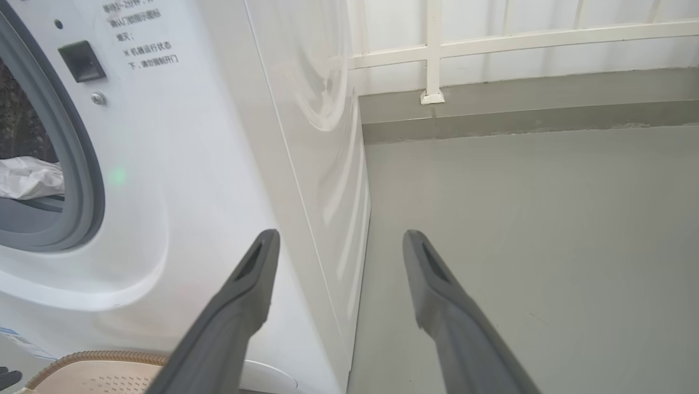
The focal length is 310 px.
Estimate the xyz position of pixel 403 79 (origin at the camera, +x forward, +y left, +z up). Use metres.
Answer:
(1.166, -0.192, 0.423)

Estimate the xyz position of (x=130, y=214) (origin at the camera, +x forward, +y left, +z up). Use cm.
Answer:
(25.7, 19.1, -1.5)

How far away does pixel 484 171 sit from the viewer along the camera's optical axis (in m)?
0.86

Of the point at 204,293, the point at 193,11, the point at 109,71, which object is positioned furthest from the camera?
the point at 204,293

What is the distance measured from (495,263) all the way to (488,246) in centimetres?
4.6

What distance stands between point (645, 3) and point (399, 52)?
0.70 meters

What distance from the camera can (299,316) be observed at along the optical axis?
0.28 metres

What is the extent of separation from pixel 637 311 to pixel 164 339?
0.69 meters

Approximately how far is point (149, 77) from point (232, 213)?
95mm

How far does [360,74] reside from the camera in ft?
3.87

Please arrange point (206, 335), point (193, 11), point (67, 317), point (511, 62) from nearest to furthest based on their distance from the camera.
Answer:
point (206, 335), point (193, 11), point (67, 317), point (511, 62)

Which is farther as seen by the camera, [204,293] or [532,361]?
[532,361]

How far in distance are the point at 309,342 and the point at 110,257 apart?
22.5cm

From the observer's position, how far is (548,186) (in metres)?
0.77

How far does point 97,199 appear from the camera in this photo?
25.4 centimetres

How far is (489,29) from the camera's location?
3.280 feet

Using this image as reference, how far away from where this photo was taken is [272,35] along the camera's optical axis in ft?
0.71

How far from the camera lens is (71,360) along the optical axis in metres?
0.38

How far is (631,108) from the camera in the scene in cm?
89.4

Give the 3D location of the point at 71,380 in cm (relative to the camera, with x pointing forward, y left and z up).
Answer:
(38.7, 39.3, -25.9)

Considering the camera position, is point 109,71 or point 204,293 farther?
point 204,293

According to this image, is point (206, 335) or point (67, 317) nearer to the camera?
point (206, 335)

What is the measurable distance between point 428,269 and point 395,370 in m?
0.45
